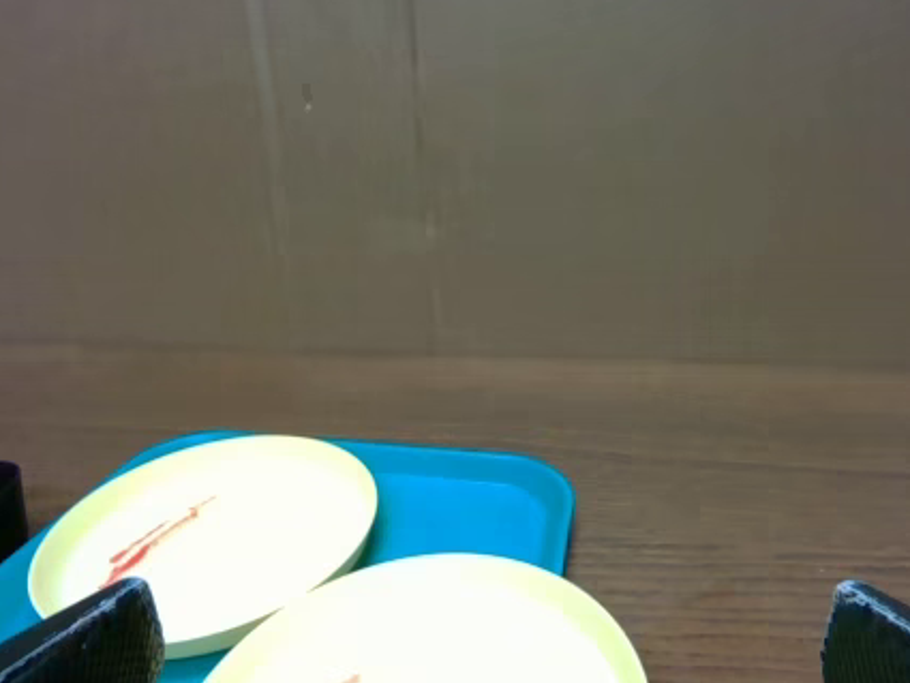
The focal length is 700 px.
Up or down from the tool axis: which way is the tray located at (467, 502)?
The gripper should go down.

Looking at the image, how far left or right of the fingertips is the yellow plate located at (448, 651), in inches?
0.7in to the left, approximately.

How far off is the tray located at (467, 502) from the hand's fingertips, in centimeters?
roughly 33.7cm

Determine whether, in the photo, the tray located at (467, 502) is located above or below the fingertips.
The tray located at (467, 502) appears above the fingertips in the photo.

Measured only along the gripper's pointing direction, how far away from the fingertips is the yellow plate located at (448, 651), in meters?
Roughly 0.157m ahead of the tips.

